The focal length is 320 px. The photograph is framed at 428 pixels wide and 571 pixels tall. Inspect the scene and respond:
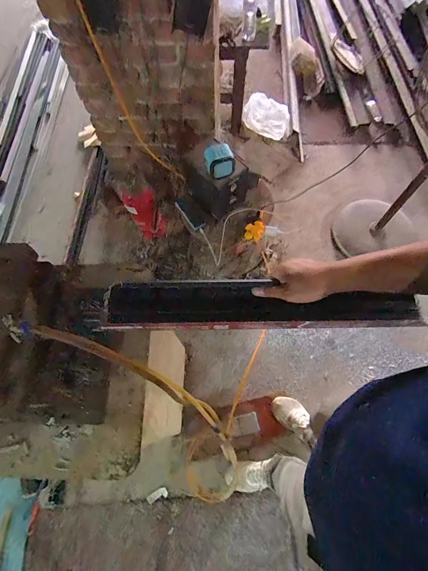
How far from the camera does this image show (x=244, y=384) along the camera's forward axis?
4.831ft

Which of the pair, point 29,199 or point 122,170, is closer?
point 122,170

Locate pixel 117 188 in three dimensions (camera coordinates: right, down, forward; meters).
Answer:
(-0.448, -0.453, 1.474)

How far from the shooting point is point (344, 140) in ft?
6.952

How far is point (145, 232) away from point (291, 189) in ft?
2.996

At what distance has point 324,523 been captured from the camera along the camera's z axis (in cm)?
47.9

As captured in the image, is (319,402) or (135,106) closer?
(135,106)

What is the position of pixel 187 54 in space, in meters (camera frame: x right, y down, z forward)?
(-0.086, -0.749, 1.031)

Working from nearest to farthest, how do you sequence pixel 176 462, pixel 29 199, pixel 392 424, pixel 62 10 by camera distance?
1. pixel 392 424
2. pixel 62 10
3. pixel 176 462
4. pixel 29 199

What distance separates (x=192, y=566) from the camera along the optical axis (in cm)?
123.3

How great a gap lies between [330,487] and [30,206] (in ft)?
7.141

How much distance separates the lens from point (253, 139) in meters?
2.069

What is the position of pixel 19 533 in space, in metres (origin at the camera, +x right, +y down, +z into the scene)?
(-0.801, 1.024, 1.310)

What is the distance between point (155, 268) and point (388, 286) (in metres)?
1.304

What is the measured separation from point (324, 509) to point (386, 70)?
279.3 centimetres

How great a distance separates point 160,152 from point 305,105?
1.352 m

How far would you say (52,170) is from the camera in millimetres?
2047

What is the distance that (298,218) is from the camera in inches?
69.01

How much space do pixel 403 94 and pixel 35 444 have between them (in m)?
2.835

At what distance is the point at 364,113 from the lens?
2208 mm

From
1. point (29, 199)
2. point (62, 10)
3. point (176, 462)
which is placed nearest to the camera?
point (62, 10)

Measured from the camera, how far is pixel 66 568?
4.022 ft

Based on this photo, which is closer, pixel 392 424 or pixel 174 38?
pixel 392 424
